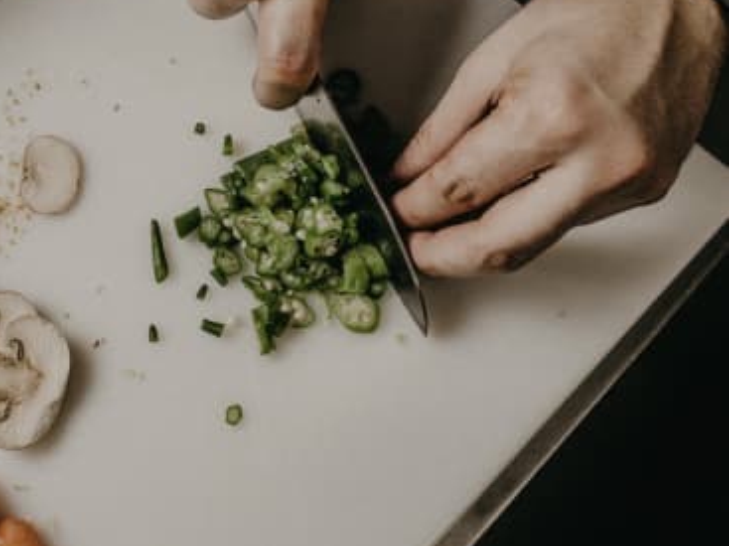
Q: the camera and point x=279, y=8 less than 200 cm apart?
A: yep
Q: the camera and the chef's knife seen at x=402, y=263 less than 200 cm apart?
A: yep
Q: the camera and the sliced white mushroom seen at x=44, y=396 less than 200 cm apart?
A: yep
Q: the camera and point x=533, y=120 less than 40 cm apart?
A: nope
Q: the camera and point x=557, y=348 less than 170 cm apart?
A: yep
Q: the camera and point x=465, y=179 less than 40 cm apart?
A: nope
